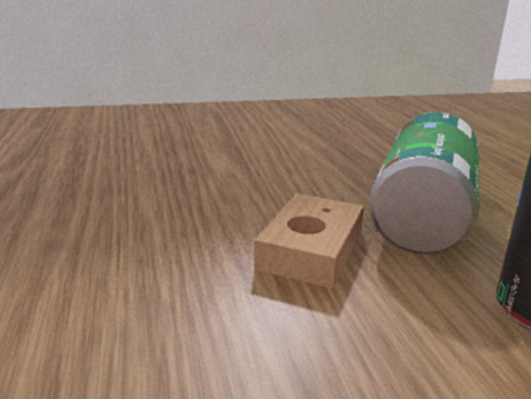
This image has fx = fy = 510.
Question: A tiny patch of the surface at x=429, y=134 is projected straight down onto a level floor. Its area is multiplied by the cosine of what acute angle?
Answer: 8°

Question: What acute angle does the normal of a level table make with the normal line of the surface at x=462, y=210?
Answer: 90°

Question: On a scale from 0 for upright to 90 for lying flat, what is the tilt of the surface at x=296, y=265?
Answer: 0°

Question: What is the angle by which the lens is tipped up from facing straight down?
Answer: 65°

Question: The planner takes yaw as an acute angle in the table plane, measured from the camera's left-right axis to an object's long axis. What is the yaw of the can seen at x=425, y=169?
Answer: 69°

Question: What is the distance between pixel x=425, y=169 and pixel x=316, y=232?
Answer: 0.08 m

